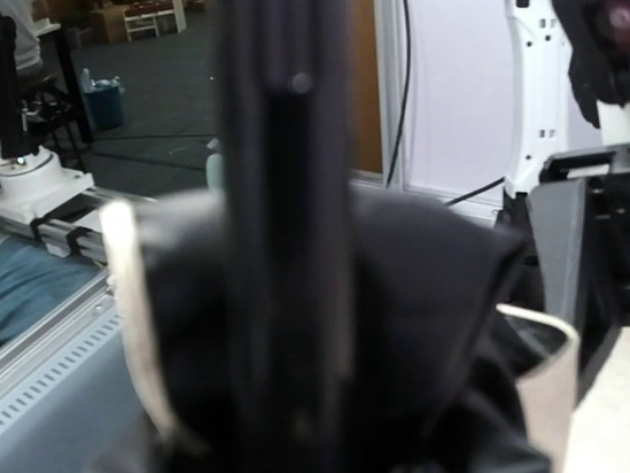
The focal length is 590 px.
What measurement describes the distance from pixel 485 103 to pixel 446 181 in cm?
14.4

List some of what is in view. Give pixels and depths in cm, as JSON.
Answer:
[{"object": "shaft", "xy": [285, 199], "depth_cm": 5.2}]

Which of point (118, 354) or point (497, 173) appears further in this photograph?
point (497, 173)

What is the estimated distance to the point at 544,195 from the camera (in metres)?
0.190

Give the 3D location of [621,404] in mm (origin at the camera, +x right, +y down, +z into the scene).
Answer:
(297, 163, 515)

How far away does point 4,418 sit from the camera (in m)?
0.578

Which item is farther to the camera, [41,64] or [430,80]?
[41,64]

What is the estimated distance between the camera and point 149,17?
209.83 inches

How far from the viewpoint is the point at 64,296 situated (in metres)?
0.801

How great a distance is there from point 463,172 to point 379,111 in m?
0.157

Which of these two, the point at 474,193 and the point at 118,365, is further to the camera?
the point at 474,193

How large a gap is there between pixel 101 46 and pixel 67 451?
5.379 m

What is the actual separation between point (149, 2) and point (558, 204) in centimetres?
594.5

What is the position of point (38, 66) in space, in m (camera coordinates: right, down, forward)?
(-1.373, -0.848, 2.691)

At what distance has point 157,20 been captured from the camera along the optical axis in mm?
5360

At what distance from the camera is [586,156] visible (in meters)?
0.201

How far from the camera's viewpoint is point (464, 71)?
78.8 centimetres

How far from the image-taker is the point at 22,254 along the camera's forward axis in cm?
89.4
